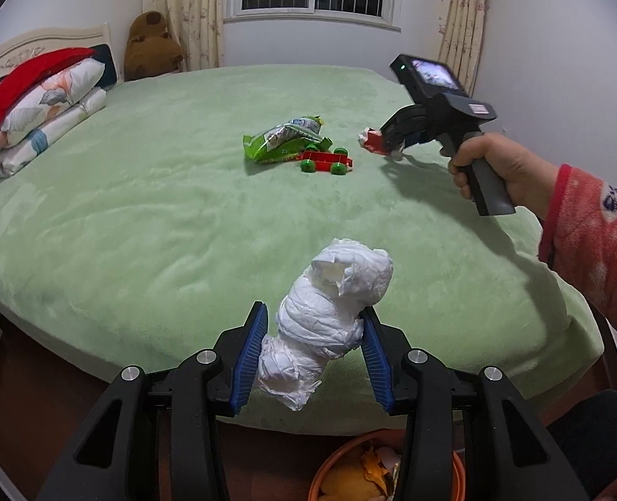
3D dist the spot at pixel 389,97 to the spot at pixel 423,211 (m): 0.653
the spot at pixel 307,166 depth estimate (m): 0.323
d(the spot at pixel 145,159, the spot at pixel 398,435) (m): 0.611
depth to the spot at pixel 485,259 (m): 0.219
the spot at pixel 398,435 vs the spot at pixel 432,220 farther: spot at pixel 398,435
